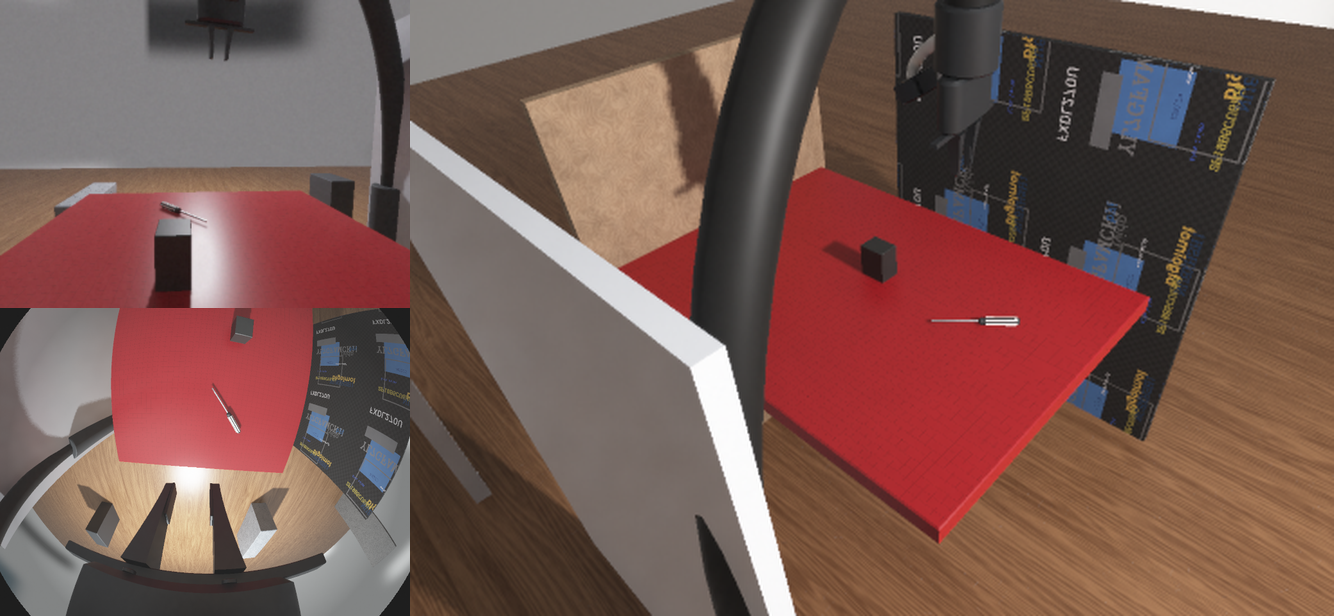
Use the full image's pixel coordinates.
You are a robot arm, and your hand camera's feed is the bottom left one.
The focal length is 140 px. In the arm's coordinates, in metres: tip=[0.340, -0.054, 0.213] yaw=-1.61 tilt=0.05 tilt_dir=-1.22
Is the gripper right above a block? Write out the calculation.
Block: at (241, 330)
Where the gripper would land: (198, 410)
Offset right in the picture ≈ 0.089 m
Offset up in the picture ≈ 0.190 m
Picture right, in the arm's axes = (cos(yaw), sin(yaw)) = (cos(-1.61), sin(-1.61)) = (-0.039, -0.999)
Picture up, in the arm's axes = (-sin(yaw), cos(yaw)) = (0.999, -0.039)
Move = offset right × picture right + offset up × picture up = 0.089 × (-0.039, -0.999) + 0.190 × (0.999, -0.039) = (0.186, -0.096) m
Goal = tip + move = (0.340, -0.054) + (0.186, -0.096) = (0.526, -0.150) m
Distance to move = √(0.186² + (-0.096)²) = 0.209 m
Lined up (within 0.02 m)? 0.209 ≥ 0.02, so no
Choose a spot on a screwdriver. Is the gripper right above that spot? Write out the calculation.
Screwdriver: at (229, 416)
Where the gripper would land: (198, 410)
Offset right in the picture ≈ 0.074 m
Offset up in the picture ≈ -0.011 m
Picture right, in the arm's axes = (cos(yaw), sin(yaw)) = (cos(-1.61), sin(-1.61)) = (-0.039, -0.999)
Picture up, in the arm's axes = (-sin(yaw), cos(yaw)) = (0.999, -0.039)
Move = offset right × picture right + offset up × picture up = 0.074 × (-0.039, -0.999) + (-0.011) × (0.999, -0.039) = (-0.014, -0.073) m
Goal = tip + move = (0.340, -0.054) + (-0.014, -0.073) = (0.326, -0.127) m
Distance to move = √((-0.014)² + (-0.073)²) = 0.074 m
Lined up (within 0.02 m)? 0.074 ≥ 0.02, so no
